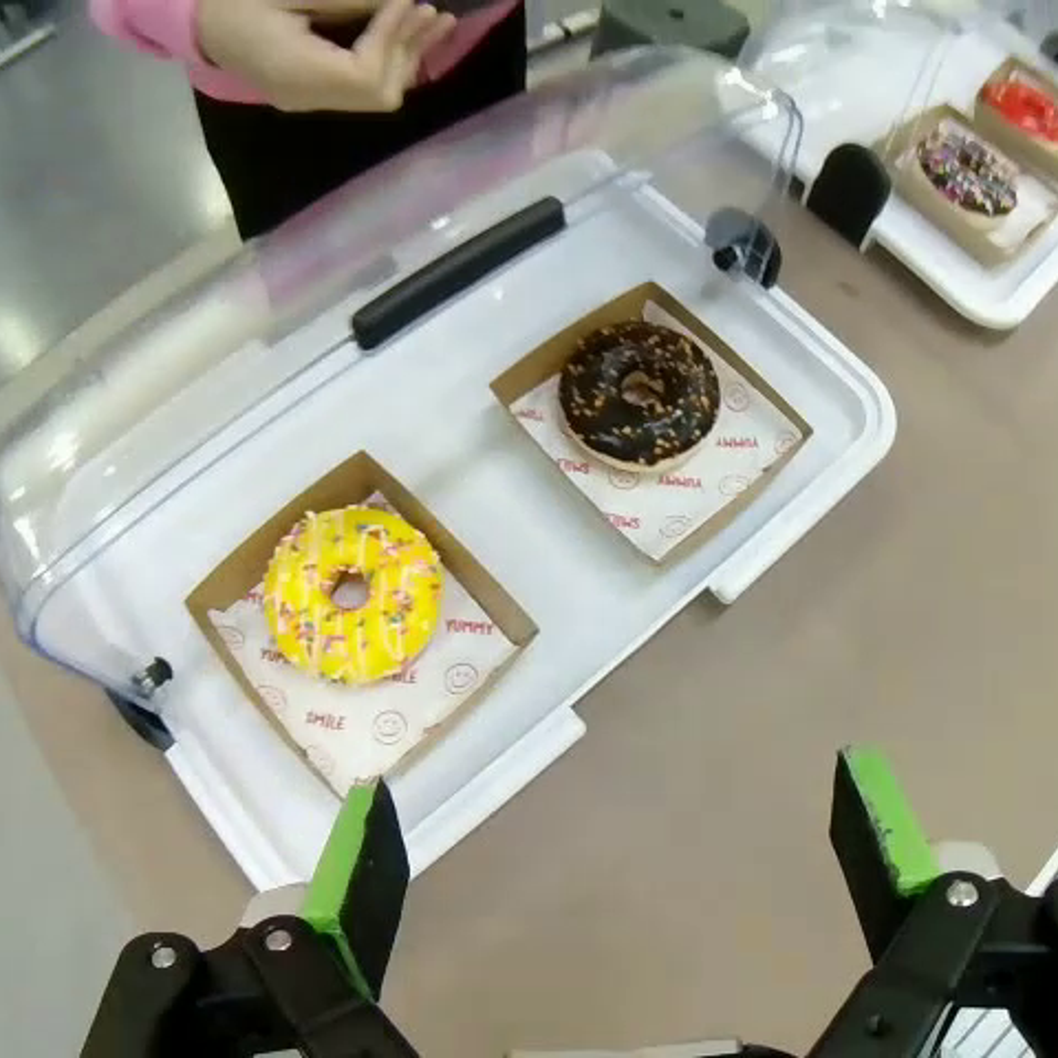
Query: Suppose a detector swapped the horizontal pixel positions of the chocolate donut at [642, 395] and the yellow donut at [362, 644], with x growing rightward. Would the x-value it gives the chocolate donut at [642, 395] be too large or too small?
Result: Too small
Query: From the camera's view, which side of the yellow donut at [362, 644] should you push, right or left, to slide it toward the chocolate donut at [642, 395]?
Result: Left
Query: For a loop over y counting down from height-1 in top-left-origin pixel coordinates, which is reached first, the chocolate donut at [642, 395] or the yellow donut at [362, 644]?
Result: The yellow donut
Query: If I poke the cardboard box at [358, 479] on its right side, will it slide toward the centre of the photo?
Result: No
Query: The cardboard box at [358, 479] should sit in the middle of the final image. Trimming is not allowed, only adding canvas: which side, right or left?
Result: Left
